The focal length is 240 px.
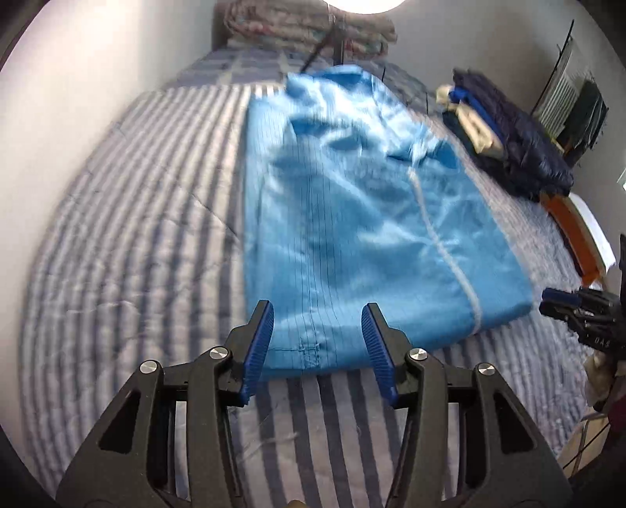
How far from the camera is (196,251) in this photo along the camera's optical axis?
17.4 centimetres

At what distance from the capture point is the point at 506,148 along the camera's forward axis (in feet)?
1.070

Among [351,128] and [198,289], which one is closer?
[198,289]

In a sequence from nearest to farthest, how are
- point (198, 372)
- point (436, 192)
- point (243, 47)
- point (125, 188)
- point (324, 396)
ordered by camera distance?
point (198, 372) → point (324, 396) → point (125, 188) → point (436, 192) → point (243, 47)

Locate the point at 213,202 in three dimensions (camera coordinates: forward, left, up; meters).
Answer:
(0.205, 0.091, 0.042)

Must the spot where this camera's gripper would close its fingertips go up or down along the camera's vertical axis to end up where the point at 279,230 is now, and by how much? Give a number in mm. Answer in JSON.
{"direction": "up", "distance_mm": 48}

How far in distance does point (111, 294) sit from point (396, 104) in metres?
0.543

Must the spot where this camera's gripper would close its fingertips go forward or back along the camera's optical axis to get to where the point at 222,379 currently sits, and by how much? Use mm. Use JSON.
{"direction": "back", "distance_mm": 64}

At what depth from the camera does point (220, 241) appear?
184mm

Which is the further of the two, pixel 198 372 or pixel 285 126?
pixel 285 126

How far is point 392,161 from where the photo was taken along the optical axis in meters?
0.272

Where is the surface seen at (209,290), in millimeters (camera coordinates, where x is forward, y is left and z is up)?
(160, 74, -29)

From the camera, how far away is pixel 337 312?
0.159m

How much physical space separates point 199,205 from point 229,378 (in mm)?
173

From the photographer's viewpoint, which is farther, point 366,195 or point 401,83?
point 401,83

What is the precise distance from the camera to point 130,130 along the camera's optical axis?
25.5 cm

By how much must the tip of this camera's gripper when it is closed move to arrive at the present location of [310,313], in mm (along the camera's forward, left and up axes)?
(20, 2, -6)

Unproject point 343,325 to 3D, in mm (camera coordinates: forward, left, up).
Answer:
(154, -19, -50)

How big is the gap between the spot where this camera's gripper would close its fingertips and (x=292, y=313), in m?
0.023

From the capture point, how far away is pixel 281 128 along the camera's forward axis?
27.1 cm

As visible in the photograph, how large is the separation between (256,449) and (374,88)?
0.568 m

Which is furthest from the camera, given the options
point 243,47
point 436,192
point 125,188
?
point 243,47

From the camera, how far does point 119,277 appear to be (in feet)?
0.478

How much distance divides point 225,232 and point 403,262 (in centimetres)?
15.1

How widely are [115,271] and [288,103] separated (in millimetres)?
331

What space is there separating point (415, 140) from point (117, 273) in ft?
1.385

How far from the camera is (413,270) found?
0.639 feet
